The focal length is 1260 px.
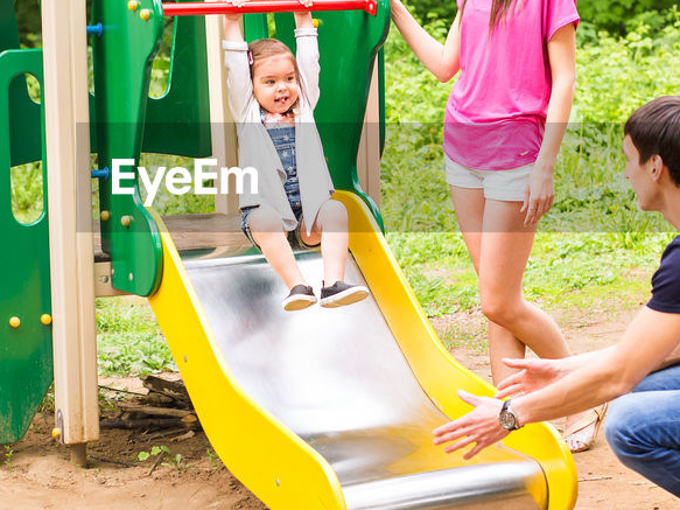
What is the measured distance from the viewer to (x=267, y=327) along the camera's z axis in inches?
174

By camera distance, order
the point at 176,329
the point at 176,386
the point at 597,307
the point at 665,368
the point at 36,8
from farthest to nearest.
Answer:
the point at 36,8 → the point at 597,307 → the point at 176,386 → the point at 176,329 → the point at 665,368

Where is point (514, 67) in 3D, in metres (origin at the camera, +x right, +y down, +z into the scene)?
(0.54, -0.58, 3.90)

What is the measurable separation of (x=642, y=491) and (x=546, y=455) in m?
0.52

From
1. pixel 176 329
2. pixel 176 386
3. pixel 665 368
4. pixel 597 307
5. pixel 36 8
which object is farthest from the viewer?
pixel 36 8

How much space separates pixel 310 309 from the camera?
4.54 meters

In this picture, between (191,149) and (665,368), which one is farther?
(191,149)

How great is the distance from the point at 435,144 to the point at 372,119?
5929 millimetres

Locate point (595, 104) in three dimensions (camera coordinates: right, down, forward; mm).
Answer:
(2148, -1269, 10633)

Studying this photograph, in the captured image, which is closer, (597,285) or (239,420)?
(239,420)

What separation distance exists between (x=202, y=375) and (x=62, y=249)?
0.79m

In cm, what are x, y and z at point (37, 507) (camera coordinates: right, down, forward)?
(-101, 84, 423)

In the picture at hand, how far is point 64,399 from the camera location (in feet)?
14.8

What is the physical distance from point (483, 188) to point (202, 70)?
1.90 meters

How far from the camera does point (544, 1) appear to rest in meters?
3.85

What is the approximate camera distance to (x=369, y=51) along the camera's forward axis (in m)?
4.61

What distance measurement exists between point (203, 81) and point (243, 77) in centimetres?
112

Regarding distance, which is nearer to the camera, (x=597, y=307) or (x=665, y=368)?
(x=665, y=368)

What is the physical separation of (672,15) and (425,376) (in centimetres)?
1356

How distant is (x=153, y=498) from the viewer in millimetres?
4295

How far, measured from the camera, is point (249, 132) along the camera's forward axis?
176 inches

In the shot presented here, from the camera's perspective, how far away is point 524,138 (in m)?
3.93

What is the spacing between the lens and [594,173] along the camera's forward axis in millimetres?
9318
